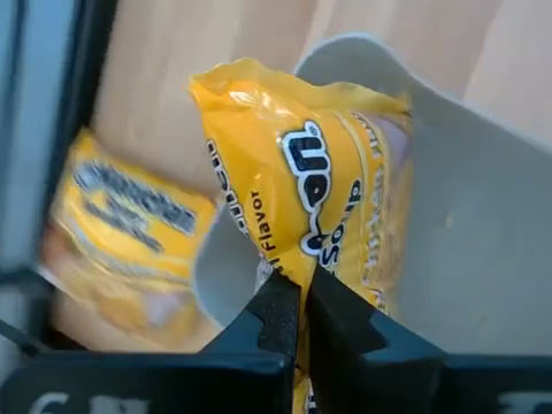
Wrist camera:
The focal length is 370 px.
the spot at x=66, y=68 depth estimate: 26.8 centimetres
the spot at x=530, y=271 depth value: 20.2 centimetres
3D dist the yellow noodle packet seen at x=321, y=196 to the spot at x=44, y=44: 29.9 centimetres
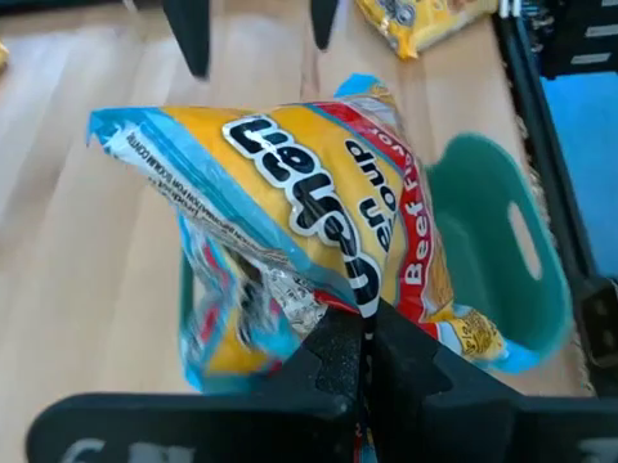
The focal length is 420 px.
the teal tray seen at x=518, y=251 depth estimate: 24.6 centimetres
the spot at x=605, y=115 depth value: 131.5 centimetres
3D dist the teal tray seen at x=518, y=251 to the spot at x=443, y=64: 22.8 centimetres
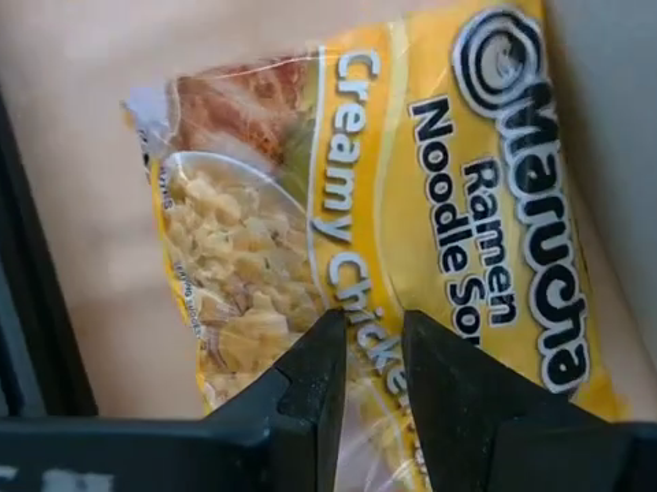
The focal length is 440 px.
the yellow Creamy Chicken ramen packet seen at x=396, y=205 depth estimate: 11.6 centimetres
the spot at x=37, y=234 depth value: 14.3 centimetres
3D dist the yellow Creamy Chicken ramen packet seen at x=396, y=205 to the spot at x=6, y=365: 12.5 centimetres
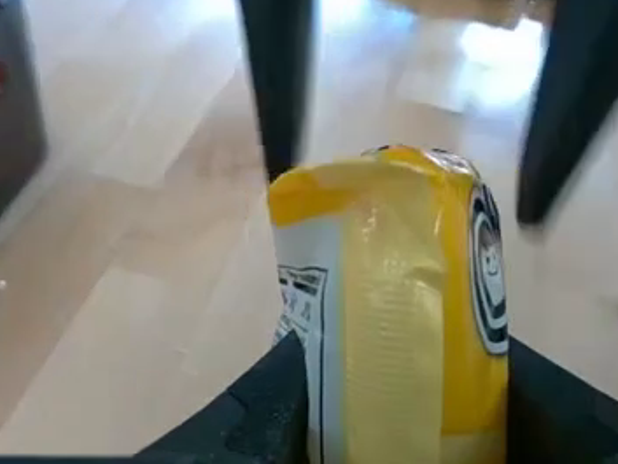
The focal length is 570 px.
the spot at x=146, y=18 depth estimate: 38.2 centimetres
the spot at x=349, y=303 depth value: 7.7 centimetres
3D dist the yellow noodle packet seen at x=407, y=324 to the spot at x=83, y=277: 20.4 centimetres
